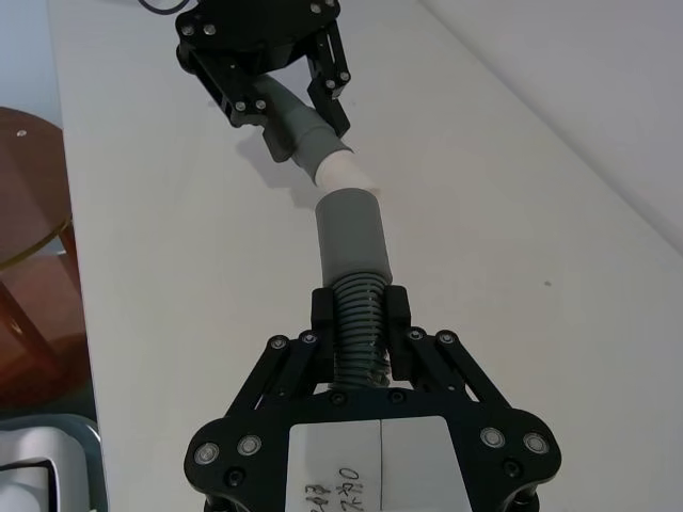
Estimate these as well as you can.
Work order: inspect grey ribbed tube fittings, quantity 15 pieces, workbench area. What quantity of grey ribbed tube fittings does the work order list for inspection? The work order lists 15 pieces.
I'm trying to figure out how much farther back pixel (265, 61) is than the spot @ (351, 235). Any idea? 0.044m.
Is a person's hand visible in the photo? No, none is visible.
Checking: how far is pixel (152, 488) from my camera right now? 0.208m.
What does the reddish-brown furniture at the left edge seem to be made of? It looks like wood.
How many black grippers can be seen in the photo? There are two black grippers.
For this photo, is pixel (279, 223) or pixel (565, 368) closer to the camera? Pixel (565, 368).
